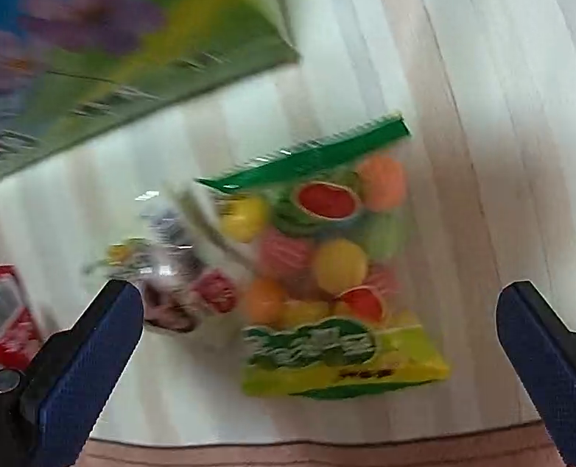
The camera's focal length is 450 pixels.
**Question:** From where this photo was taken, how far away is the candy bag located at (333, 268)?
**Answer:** About 143 mm.

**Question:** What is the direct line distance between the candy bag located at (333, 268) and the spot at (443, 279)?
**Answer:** About 35 mm.

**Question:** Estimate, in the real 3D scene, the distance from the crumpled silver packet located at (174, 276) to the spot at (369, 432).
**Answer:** About 90 mm.

